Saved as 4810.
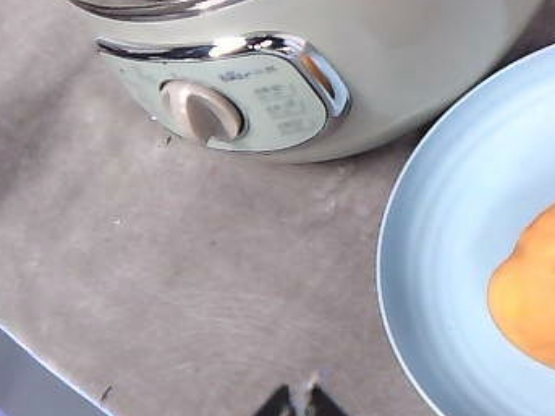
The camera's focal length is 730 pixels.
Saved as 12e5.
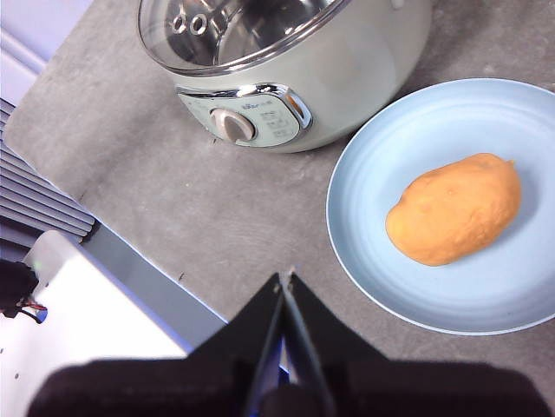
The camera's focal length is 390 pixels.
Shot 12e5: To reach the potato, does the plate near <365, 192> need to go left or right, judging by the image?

right

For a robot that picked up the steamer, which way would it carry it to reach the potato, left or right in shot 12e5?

right

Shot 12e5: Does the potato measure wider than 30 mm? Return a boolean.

true

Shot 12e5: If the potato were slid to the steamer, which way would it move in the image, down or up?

up

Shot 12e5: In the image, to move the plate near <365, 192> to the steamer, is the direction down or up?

up

